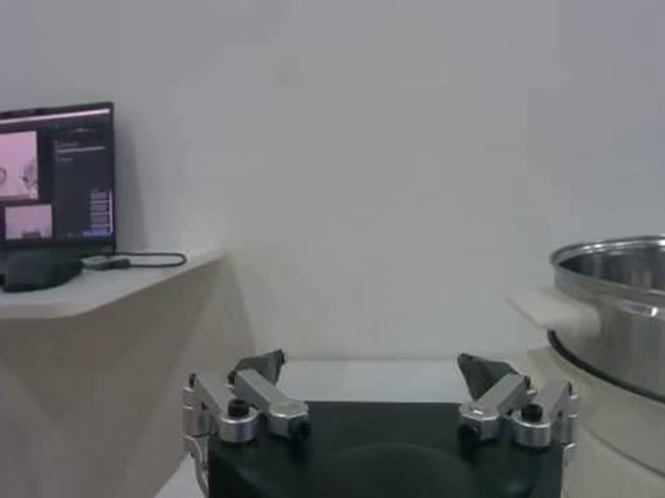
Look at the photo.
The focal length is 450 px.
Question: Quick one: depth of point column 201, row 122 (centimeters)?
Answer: 80.3 centimeters.

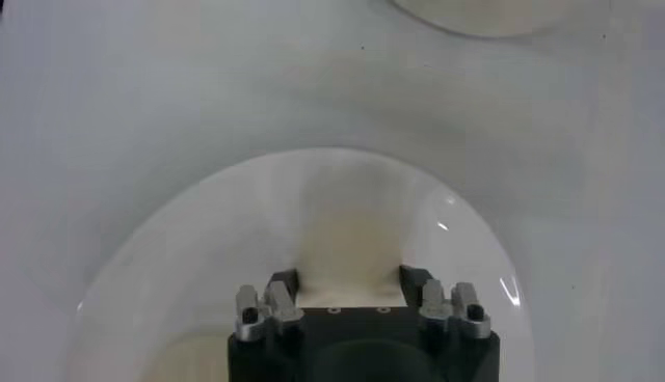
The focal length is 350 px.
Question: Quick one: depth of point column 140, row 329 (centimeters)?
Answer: 20.6 centimeters.

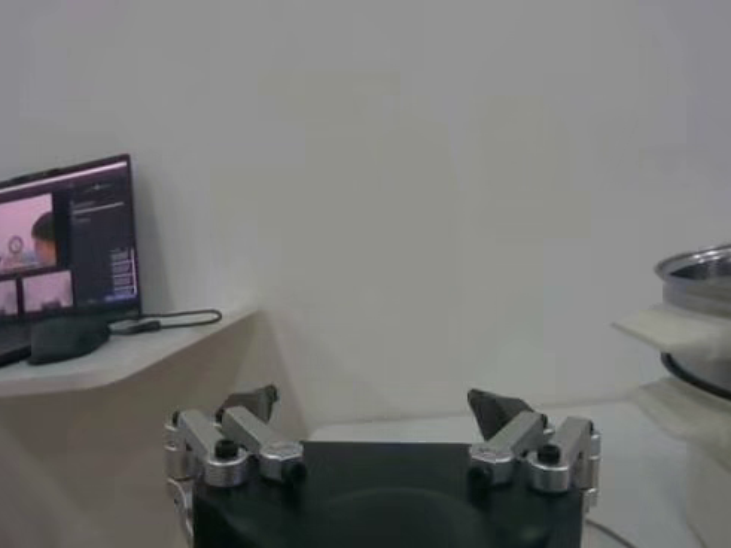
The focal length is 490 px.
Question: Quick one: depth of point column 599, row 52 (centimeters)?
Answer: 67.6 centimeters.

